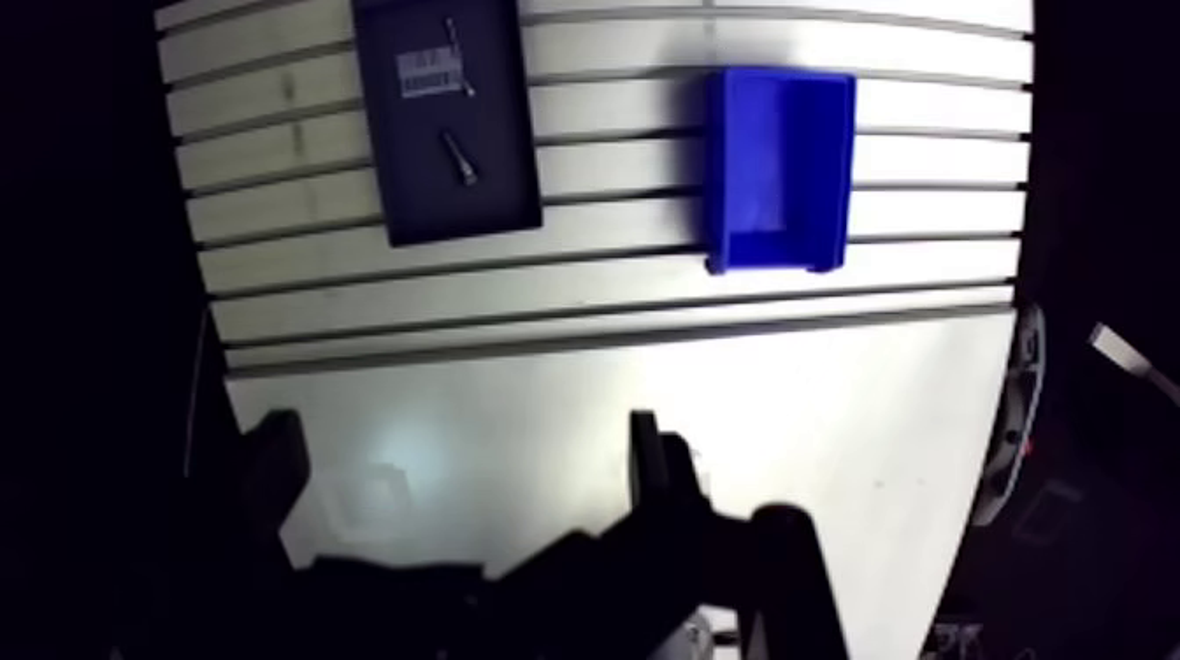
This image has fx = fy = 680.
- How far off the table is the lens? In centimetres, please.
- 54.5 cm
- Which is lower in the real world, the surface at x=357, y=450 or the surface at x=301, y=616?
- the surface at x=357, y=450
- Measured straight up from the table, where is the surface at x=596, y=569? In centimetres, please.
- 46.6 cm
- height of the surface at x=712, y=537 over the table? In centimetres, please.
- 44.8 cm
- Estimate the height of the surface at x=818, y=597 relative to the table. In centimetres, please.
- 47.2 cm
